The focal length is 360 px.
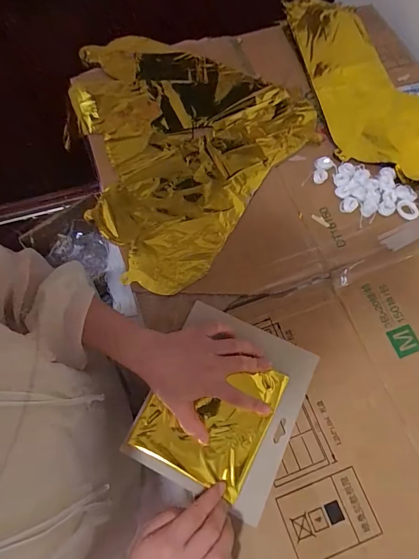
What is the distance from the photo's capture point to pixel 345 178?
509 millimetres

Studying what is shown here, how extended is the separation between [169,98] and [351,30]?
351mm

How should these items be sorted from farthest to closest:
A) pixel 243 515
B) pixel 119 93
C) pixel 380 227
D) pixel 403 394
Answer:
pixel 119 93 > pixel 380 227 > pixel 403 394 > pixel 243 515

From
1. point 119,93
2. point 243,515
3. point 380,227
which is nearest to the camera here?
point 243,515

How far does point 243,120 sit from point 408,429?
0.466 m

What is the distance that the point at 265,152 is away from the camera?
1.725 ft

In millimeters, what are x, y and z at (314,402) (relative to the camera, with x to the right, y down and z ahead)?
(120, 140, 405)

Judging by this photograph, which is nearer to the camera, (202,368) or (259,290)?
(202,368)

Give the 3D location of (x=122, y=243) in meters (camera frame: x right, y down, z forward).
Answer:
(-0.118, -0.049, 0.481)

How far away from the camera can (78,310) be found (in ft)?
1.324

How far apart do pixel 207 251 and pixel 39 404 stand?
26.4cm

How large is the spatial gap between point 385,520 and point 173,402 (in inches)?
9.81

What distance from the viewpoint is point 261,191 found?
50.8 centimetres

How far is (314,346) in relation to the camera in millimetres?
426

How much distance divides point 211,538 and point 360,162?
1.657 ft

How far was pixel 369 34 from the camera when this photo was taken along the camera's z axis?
0.631 m

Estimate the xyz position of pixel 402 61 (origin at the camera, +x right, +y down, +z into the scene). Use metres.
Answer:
(0.338, -0.382, 0.623)

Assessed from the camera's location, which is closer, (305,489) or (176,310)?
(305,489)

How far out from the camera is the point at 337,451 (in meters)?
0.387

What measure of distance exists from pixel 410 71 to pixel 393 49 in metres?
0.054

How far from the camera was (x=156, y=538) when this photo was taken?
33.5cm

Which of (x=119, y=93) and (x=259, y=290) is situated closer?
(x=259, y=290)

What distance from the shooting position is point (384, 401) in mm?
404
